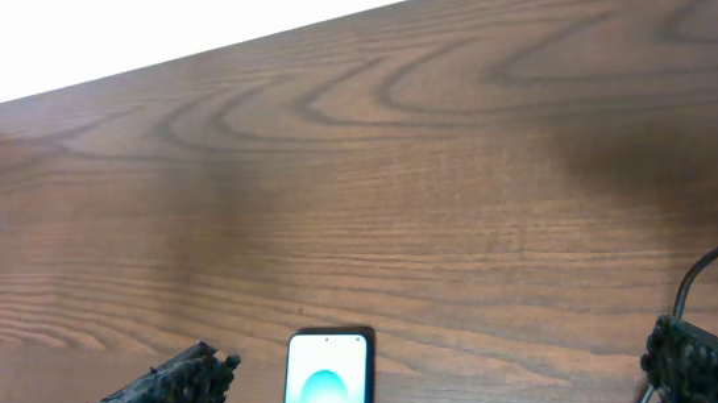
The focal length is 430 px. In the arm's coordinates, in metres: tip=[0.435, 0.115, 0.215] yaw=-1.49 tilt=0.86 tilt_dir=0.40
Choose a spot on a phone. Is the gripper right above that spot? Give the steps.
Phone: pixel (330, 381)
Where the gripper would land: (528, 379)
Error right in the picture ≈ -0.149 m
Error up in the picture ≈ -0.002 m
Picture right, in the arm's axes = (cos(yaw), sin(yaw)) = (cos(-1.49), sin(-1.49)) = (0.081, -0.997)
Picture up, in the arm's axes = (-sin(yaw), cos(yaw)) = (0.997, 0.081)
Move = error right * picture right + error up * picture up = -0.149 * (0.081, -0.997) + (-0.002) * (0.997, 0.081) = (-0.014, 0.148) m
Goal = tip + move = (0.435, 0.115) + (-0.014, 0.148) = (0.421, 0.263) m
Length of the move = sqrt((-0.014)^2 + 0.148^2) = 0.149 m
Lined up (within 0.02 m)? 0.149 >= 0.02, so no
